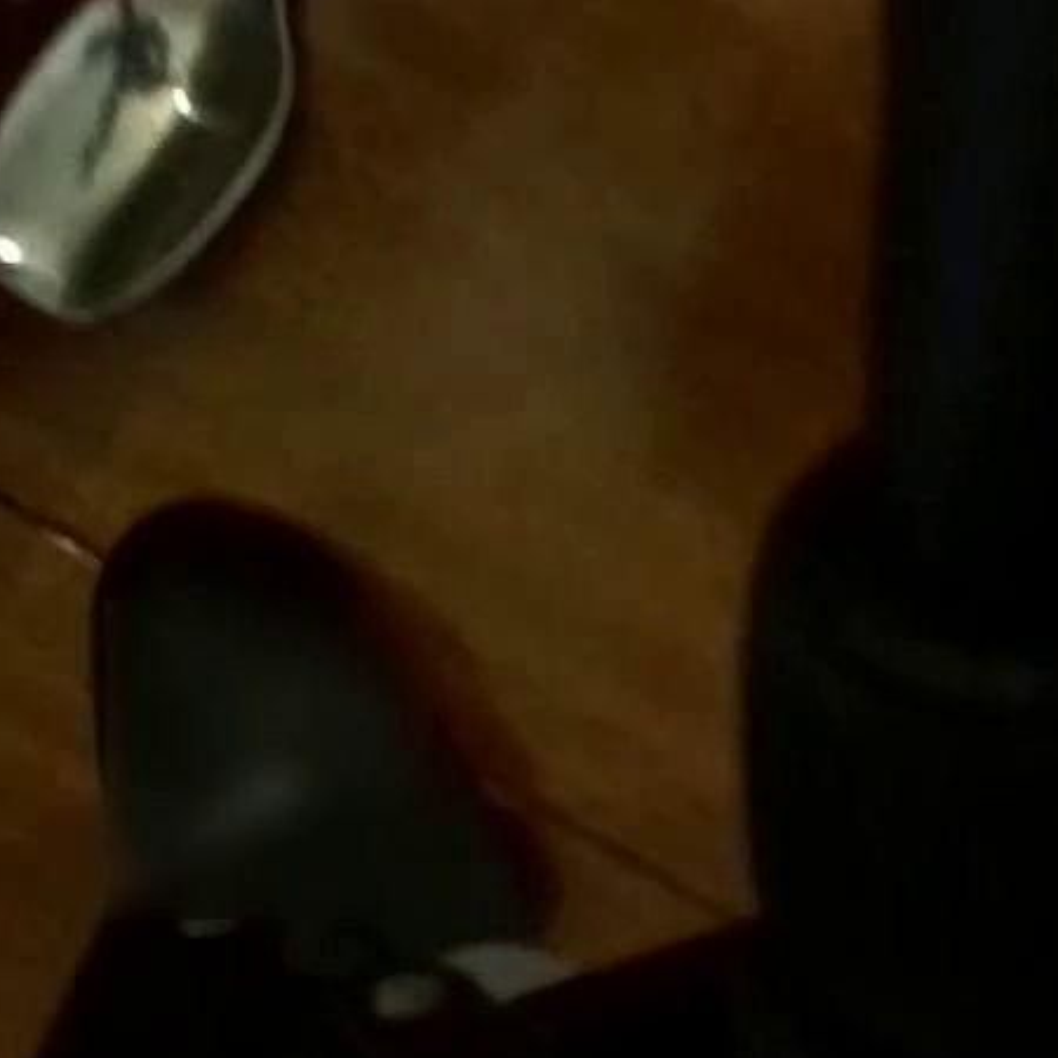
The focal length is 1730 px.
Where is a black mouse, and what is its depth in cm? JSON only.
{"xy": [280, 720], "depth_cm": 28.1}
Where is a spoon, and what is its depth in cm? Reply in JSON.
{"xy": [130, 128], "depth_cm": 27.1}
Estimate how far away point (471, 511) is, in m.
0.295
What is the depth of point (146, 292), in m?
0.279
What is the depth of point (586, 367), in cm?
28.5
